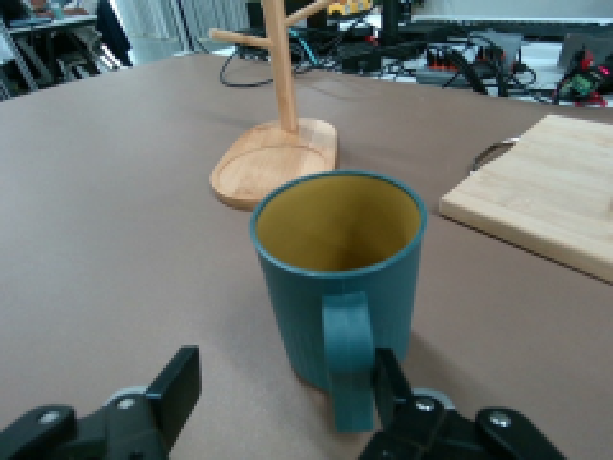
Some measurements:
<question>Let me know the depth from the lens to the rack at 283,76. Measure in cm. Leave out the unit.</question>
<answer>45.3</answer>
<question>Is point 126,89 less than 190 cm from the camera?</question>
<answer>Yes.</answer>
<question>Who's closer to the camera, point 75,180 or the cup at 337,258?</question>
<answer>cup at 337,258</answer>
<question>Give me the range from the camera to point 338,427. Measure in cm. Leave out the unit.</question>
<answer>16.8</answer>
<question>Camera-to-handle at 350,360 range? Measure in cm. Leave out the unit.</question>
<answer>13.7</answer>
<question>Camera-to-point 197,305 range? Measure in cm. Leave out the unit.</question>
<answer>27.2</answer>
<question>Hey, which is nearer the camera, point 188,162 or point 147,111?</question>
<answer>point 188,162</answer>
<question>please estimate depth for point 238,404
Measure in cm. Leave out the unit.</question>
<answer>20.6</answer>
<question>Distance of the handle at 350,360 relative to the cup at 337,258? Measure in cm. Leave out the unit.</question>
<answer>10.7</answer>
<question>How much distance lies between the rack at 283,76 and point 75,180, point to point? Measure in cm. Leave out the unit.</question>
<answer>29.2</answer>
